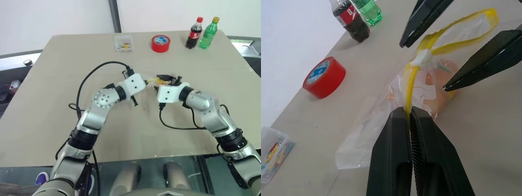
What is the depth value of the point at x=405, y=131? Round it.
Somewhere near 7 cm.

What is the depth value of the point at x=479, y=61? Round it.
Somewhere near 10 cm.

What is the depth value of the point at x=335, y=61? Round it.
Somewhere near 42 cm.

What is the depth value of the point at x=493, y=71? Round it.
Somewhere near 9 cm.

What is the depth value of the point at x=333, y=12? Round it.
Somewhere near 44 cm.

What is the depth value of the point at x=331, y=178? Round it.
Somewhere near 24 cm.

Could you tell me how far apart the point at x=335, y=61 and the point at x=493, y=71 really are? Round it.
About 40 cm apart.

